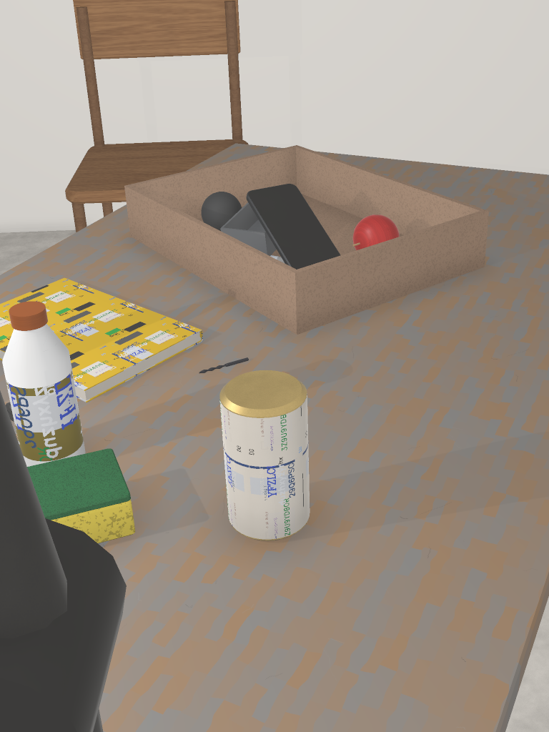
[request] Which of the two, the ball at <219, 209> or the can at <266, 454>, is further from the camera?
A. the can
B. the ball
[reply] B
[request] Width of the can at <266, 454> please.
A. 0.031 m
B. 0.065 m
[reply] B
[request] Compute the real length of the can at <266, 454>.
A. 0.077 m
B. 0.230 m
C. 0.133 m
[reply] C
